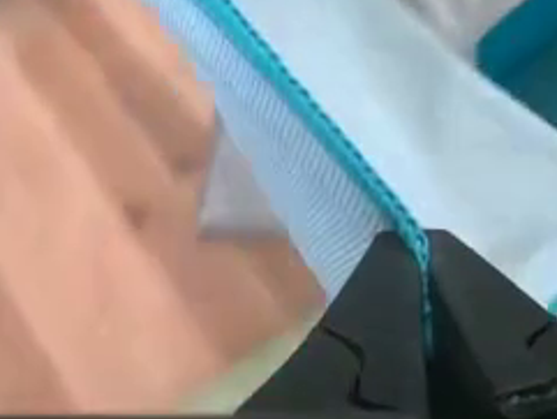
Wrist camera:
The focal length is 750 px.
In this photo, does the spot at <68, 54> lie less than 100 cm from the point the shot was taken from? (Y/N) Y
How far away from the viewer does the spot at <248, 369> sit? about 44.2 cm
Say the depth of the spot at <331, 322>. about 7.6 cm
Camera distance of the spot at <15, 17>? about 59.1 cm
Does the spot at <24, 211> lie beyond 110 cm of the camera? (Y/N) N
